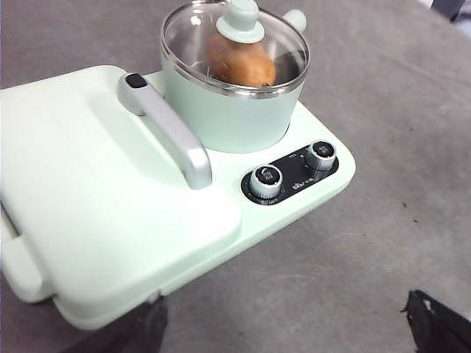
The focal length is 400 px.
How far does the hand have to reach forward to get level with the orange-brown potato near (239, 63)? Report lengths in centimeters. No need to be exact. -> 34cm
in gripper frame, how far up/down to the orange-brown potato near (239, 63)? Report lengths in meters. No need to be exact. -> 0.07m up
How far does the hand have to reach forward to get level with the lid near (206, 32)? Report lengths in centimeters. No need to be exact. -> 39cm
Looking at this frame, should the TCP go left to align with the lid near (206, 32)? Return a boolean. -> true
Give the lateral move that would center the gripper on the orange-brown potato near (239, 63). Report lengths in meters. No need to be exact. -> 0.05m left
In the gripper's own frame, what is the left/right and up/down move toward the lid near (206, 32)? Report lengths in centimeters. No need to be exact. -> 9cm left / 10cm up
